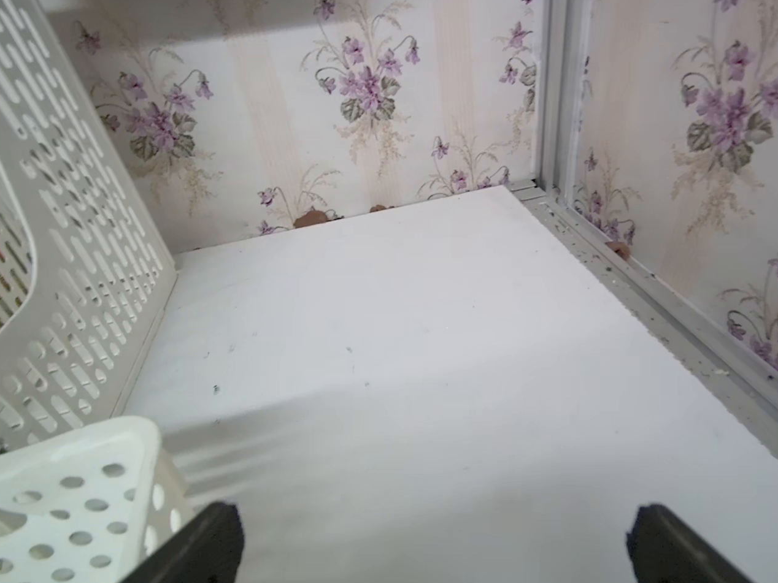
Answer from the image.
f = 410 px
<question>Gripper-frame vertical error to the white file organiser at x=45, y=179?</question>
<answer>0.032 meters up</answer>
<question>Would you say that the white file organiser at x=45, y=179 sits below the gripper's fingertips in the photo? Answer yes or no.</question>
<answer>no</answer>
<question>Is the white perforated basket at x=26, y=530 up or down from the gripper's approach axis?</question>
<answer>down</answer>
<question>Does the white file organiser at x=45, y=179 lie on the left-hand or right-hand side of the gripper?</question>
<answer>left</answer>
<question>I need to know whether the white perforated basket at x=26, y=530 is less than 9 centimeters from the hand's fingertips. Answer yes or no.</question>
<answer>no</answer>
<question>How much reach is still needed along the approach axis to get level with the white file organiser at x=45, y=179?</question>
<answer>0.188 meters</answer>
